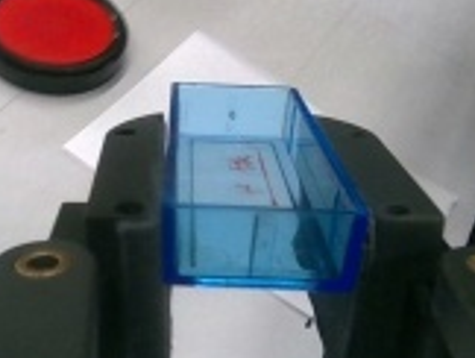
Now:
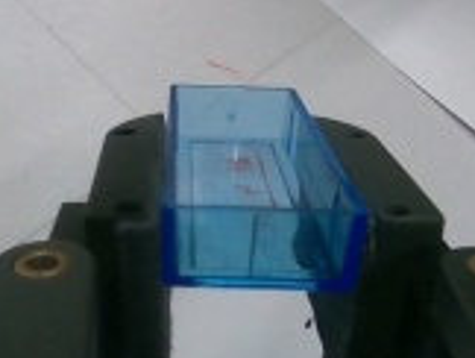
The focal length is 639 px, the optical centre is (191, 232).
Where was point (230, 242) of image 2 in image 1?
moved
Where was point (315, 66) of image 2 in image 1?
hidden
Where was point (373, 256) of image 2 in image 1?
on the gripper
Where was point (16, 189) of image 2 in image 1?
out of view
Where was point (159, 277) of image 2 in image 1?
on the gripper
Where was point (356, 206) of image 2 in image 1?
on the gripper
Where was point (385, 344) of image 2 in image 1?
on the gripper
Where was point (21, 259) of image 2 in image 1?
on the gripper
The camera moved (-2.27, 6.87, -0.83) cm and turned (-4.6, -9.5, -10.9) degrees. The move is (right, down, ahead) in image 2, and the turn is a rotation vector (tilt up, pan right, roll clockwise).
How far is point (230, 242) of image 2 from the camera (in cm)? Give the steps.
Same point in image 1: it moved, so can't triangulate
Depth by eye ≈ 9.0 cm
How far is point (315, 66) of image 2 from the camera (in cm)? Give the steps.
Same point in image 1: hidden, so can't triangulate
Depth by eye ≈ 24.6 cm
